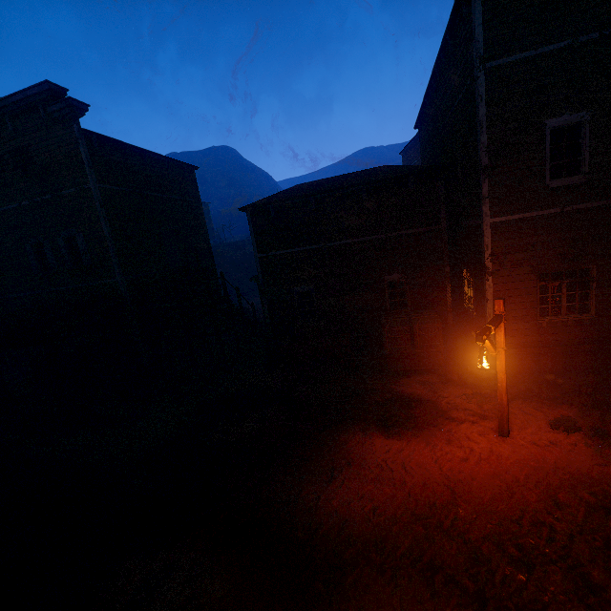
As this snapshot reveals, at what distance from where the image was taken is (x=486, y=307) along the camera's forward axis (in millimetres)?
9508

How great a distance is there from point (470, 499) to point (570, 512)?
1.56 m

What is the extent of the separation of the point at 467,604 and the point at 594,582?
5.98ft

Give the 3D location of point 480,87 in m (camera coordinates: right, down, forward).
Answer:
(4.70, -5.85, 8.20)

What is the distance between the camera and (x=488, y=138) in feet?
27.7

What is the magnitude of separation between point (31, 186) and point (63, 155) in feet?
7.91

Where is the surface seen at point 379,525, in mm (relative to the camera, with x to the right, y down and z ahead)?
(1372, 4080, 5664)

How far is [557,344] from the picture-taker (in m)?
9.26

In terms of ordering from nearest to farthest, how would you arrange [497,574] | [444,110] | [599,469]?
[497,574], [599,469], [444,110]

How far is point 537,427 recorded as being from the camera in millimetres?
7477

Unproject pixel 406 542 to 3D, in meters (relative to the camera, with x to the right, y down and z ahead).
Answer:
(1.73, 4.09, 5.26)

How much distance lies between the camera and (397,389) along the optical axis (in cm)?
1030

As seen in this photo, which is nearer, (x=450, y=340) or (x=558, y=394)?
(x=558, y=394)

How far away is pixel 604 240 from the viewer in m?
8.38

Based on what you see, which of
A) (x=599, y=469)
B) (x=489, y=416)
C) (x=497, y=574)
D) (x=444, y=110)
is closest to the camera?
(x=497, y=574)

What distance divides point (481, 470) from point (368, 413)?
325 cm

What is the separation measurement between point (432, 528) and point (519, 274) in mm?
7324

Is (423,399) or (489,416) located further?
(423,399)

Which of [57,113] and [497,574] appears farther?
[57,113]

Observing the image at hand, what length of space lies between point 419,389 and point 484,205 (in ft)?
19.5

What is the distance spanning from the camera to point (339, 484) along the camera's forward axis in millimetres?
6746

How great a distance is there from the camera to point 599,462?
6.23 metres

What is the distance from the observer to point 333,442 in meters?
8.15
